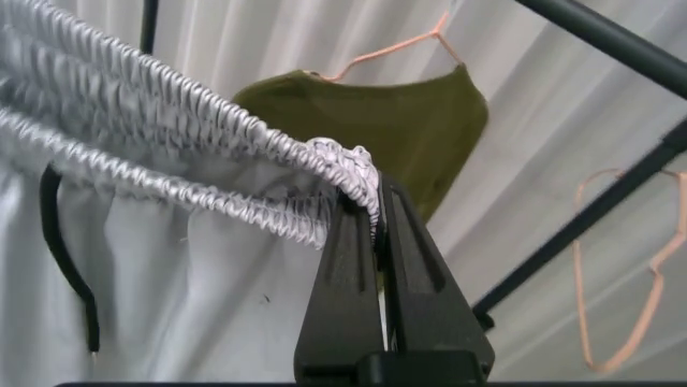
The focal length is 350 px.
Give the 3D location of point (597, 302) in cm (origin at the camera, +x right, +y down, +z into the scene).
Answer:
(76.9, 32.8, 103.0)

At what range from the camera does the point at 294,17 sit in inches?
43.46

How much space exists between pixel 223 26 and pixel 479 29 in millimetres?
829

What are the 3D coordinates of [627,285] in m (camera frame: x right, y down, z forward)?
(0.814, 0.262, 0.975)

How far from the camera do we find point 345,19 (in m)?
1.041

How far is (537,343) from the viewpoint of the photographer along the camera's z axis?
1168mm

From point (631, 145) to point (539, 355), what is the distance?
753 millimetres

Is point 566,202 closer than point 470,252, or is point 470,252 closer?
point 566,202

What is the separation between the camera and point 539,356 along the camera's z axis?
1.185 m

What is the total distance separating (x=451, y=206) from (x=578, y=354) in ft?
2.101

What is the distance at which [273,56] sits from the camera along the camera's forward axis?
119.3 centimetres

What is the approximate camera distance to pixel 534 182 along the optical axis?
996 mm

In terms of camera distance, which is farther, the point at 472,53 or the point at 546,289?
the point at 546,289

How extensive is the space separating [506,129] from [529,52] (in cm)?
20.5

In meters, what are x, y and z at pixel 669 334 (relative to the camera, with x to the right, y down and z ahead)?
(0.937, 0.405, 0.979)

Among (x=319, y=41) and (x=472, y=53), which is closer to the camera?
(x=472, y=53)

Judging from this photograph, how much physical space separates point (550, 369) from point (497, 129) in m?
0.867

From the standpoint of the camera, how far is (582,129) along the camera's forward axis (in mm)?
895

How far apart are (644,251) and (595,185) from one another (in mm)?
223

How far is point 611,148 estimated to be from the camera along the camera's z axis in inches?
34.97

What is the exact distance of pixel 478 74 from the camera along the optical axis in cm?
94.8
